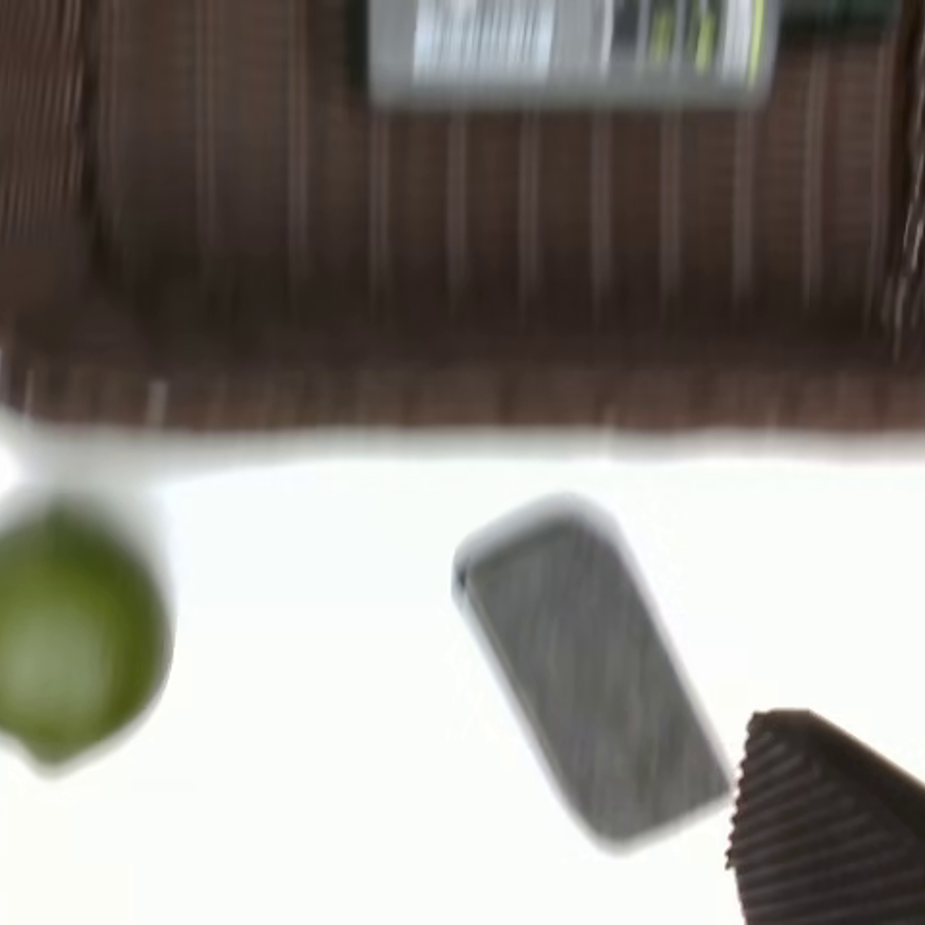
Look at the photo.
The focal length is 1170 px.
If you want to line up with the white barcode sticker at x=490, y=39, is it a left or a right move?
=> right
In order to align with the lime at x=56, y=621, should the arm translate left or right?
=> left
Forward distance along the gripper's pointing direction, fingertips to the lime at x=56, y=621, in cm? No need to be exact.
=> 15 cm
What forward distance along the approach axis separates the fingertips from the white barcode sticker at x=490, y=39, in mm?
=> 213 mm
